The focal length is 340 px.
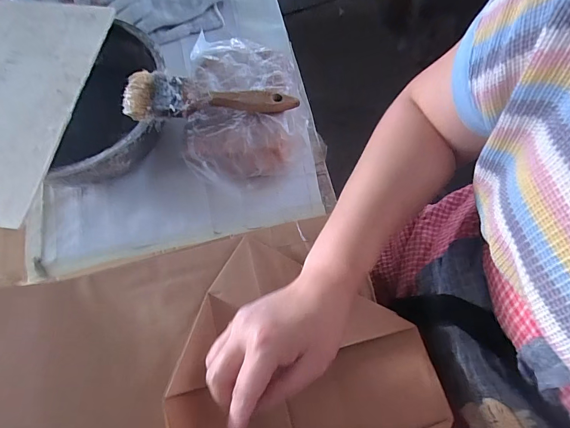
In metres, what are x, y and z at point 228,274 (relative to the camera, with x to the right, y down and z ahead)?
(-0.058, 0.064, 0.356)

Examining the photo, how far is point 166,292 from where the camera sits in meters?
0.360

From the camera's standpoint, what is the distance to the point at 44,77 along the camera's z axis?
1.307ft

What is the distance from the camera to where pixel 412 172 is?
296 millimetres

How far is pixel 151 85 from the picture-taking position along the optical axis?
368 mm

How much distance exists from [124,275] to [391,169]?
0.293 metres

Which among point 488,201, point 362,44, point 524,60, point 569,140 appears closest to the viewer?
point 569,140

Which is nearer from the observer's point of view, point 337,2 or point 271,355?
point 271,355

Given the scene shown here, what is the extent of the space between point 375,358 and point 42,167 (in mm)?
371

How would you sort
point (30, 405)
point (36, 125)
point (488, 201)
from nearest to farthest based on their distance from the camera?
point (488, 201)
point (30, 405)
point (36, 125)

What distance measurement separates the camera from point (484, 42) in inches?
9.48

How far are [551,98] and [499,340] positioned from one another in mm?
193

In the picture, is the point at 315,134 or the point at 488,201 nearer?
the point at 488,201

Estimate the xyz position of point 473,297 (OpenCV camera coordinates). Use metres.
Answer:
(0.175, 0.078, 0.307)

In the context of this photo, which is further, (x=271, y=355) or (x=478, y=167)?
(x=478, y=167)

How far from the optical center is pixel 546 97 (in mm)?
212

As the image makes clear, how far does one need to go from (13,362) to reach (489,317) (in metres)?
0.431

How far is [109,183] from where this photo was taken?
435mm

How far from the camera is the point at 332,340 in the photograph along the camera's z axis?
0.810ft

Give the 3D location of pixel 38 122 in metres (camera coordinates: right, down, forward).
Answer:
(-0.250, -0.091, 0.369)

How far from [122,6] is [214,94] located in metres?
0.295

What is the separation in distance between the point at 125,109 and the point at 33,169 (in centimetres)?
10.5

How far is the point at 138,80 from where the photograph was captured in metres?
0.371
